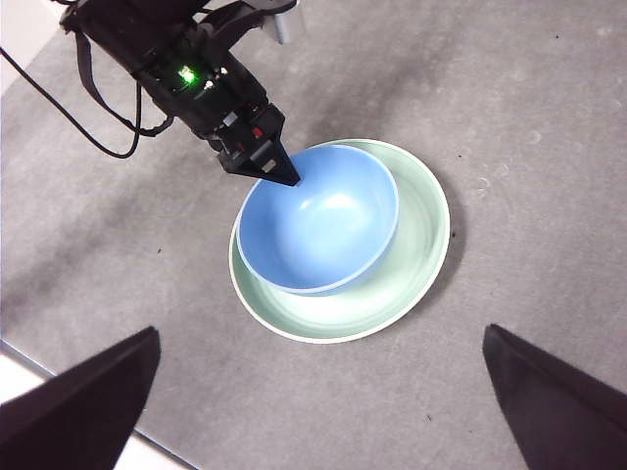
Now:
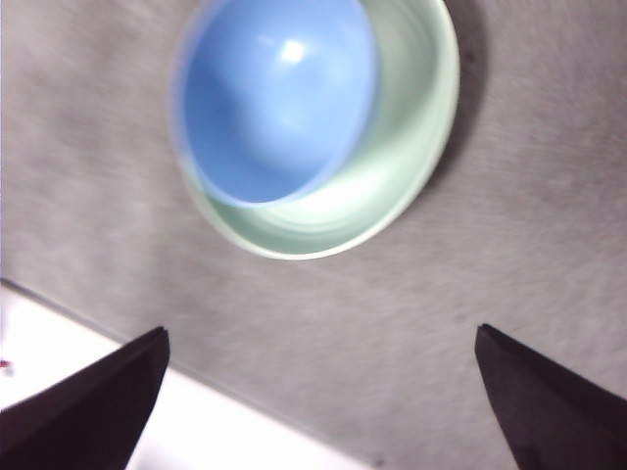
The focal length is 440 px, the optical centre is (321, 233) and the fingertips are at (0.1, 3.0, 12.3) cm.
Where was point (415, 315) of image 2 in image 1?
[392, 412]
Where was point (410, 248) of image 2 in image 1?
[396, 356]
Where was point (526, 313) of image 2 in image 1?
[480, 420]
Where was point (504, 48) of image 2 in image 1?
[476, 235]
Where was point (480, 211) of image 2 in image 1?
[452, 336]
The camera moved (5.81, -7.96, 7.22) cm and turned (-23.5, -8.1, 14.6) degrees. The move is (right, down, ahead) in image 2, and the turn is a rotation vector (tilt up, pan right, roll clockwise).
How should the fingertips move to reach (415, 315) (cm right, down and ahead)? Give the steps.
In image 1: (392, 412)
Lens distortion: small
Corrected for the turn = (392, 412) rotated by (23.5, 8.1, -14.6) degrees = (470, 197)
Parallax in y = 197 - 315 = -118 px
Pixels from centre = 197 - 233 = -36 px
Depth = (focal length * move down - pixels from centre * move ahead) / parallax = (440 * (-7.96) - (-36) * 7.22) / (-118) = (-3502.4 - (-259.92)) / (-118) = -3242.48 / (-118) = 27.5 cm
Right of the camera = (x - centre x) * depth / focal length = (415 - 321) * 27.5 / 440 = 5.9 cm
Down from the camera = (y - centre y) * depth / focal length = (315 - 233) * 27.5 / 440 = 5.1 cm
From the fingertips = (right, down, depth) - fingertips = (5.9, 5.1, 27.5) - (0.1, 3.0, 12.3) = (5.8, 2.1, 15.2) cm
Between the fingers? no
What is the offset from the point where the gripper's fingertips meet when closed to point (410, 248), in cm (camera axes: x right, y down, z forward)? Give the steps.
In image 1: (396, 356)
Lens distortion: small
Corrected for the turn = (396, 356) rotated by (23.5, 8.1, -14.6) degrees = (466, 143)
Parallax in y = 143 - 248 = -105 px
Pixels from centre = 143 - 233 = -90 px
Depth = (focal length * move down - pixels from centre * move ahead) / parallax = (440 * (-7.96) - (-90) * 7.22) / (-105) = (-3502.4 - (-649.8)) / (-105) = -2852.6 / (-105) = 27.2 cm
Right of the camera = (x - centre x) * depth / focal length = (410 - 321) * 27.2 / 440 = 5.5 cm
Down from the camera = (y - centre y) * depth / focal length = (248 - 233) * 27.2 / 440 = 0.9 cm
From the fingertips = (right, down, depth) - fingertips = (5.5, 0.9, 27.2) - (0.1, 3.0, 12.3) = (5.4, -2.1, 14.9) cm
Between the fingers? no
